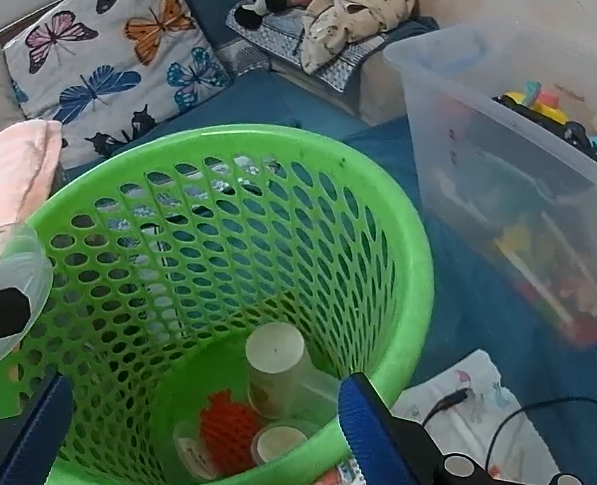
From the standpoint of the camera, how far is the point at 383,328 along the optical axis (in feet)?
0.787

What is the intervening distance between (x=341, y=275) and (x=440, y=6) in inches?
29.44

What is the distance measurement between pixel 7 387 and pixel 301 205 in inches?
9.35

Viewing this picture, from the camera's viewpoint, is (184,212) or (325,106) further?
(325,106)

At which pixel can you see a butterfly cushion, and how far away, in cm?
[125, 55], 103.0 cm

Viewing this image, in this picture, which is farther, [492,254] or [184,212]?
[492,254]

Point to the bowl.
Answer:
(7, 270)

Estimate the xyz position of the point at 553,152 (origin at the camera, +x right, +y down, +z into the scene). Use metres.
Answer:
(0.240, -0.083, 0.338)

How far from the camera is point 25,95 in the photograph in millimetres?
970

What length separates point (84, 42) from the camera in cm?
97.6

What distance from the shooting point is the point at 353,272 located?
0.307m

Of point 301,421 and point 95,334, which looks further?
point 301,421

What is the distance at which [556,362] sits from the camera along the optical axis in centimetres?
43.2

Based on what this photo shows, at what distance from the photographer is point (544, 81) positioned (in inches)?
23.85

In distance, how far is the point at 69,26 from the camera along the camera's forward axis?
951mm

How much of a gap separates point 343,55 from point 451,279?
1.676ft

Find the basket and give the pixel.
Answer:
(409, 249)

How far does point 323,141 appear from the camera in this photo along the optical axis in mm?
284

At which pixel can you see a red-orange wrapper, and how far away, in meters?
[229,422], 0.366 meters

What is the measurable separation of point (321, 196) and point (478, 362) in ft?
1.001

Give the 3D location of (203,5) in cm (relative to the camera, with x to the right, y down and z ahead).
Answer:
(-26.0, -74.7, 116.7)
